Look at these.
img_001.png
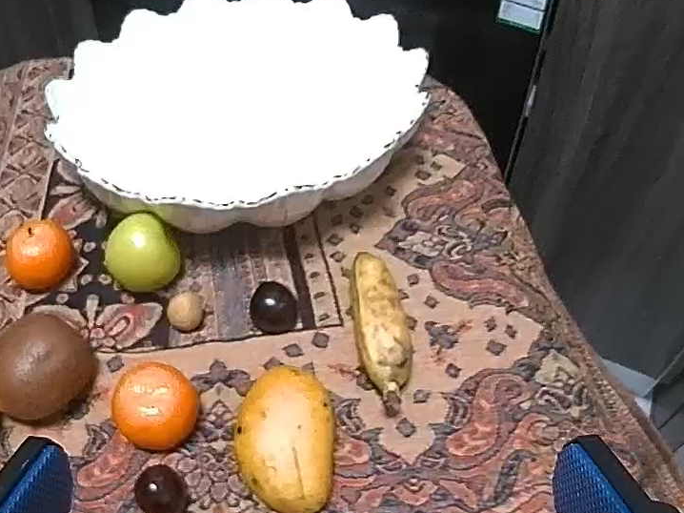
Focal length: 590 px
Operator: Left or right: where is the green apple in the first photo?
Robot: left
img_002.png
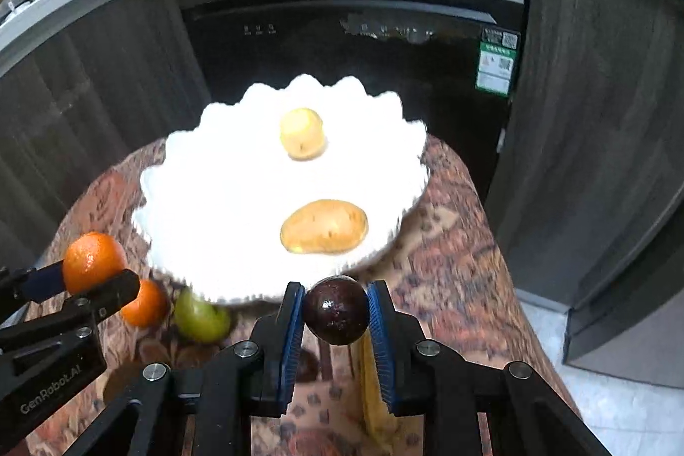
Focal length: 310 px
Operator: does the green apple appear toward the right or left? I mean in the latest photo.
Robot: left
